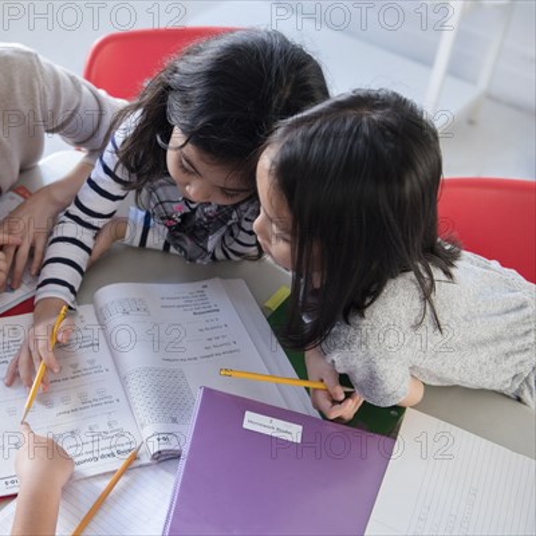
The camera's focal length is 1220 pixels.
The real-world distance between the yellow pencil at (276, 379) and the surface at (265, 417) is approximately 0.06 meters.
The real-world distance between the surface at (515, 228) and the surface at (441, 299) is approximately 0.31 meters.
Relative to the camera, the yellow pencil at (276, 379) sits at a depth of 1.46 meters.
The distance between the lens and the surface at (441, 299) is 1.45 meters.
